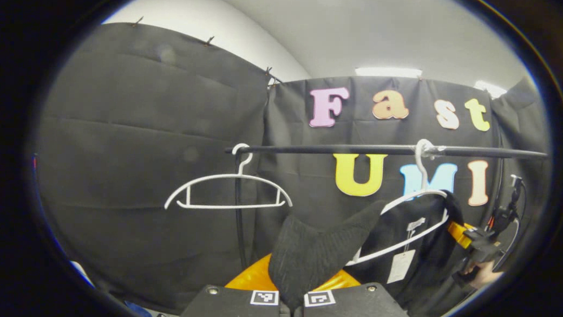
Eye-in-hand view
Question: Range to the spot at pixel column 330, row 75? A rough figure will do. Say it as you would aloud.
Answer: two hundred eighty centimetres

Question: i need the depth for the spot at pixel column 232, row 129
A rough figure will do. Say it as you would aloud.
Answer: one hundred nine centimetres

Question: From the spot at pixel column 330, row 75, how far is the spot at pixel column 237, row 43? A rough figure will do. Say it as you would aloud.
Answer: two hundred four centimetres

